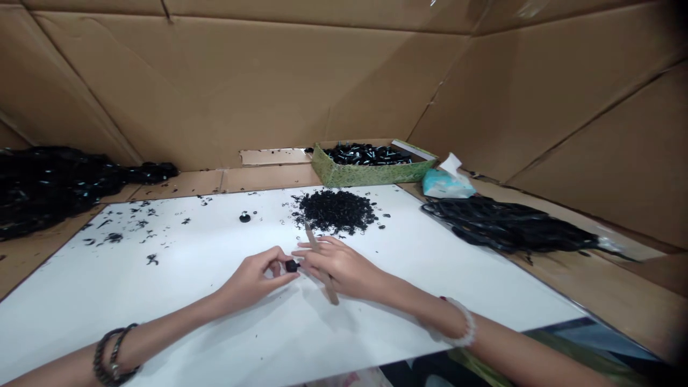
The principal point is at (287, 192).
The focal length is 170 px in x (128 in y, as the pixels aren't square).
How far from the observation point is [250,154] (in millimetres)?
689

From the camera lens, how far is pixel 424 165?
469mm

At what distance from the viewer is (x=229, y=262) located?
30.8 cm

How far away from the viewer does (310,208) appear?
414 millimetres

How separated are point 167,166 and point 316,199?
0.45 meters

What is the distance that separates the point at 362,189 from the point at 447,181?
7.95 inches

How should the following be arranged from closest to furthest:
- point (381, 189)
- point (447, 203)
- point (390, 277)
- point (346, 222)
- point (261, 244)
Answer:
point (390, 277) < point (261, 244) < point (346, 222) < point (447, 203) < point (381, 189)

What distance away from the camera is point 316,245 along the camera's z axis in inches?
10.13

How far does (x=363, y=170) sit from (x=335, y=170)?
0.07 metres

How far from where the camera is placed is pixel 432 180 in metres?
0.45

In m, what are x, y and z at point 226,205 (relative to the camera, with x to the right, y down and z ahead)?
(-0.157, 0.045, 0.440)

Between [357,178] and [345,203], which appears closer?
[345,203]

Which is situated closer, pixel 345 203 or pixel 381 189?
pixel 345 203

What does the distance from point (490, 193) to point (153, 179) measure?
94.7 centimetres

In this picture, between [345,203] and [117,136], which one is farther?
[117,136]

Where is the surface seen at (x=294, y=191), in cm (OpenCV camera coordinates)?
(2.3, -0.7, 49.8)

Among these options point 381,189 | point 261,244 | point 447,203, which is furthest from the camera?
point 381,189

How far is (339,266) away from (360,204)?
25.7 centimetres

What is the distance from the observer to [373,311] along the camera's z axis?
0.791 feet

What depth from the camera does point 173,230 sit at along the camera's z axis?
1.210ft

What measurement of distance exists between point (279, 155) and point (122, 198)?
53.6 cm

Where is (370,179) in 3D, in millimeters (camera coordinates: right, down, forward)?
(241, -52, 486)

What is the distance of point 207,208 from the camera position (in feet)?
1.41
